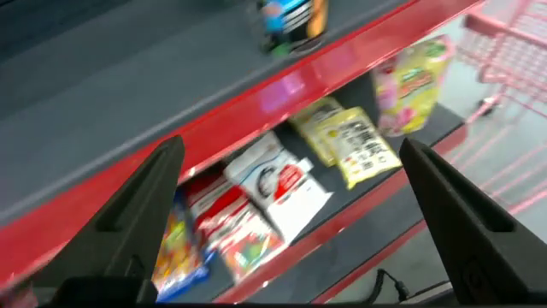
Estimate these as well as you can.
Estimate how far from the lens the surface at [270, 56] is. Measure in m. Approx. 0.257 m
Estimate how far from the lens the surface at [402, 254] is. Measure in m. Approx. 1.030 m
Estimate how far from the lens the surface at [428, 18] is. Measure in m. Approx. 0.287 m
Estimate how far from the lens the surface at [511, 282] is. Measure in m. Approx. 0.070 m
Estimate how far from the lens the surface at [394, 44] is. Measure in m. Approx. 0.281 m
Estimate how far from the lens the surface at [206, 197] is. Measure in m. Approx. 0.656 m
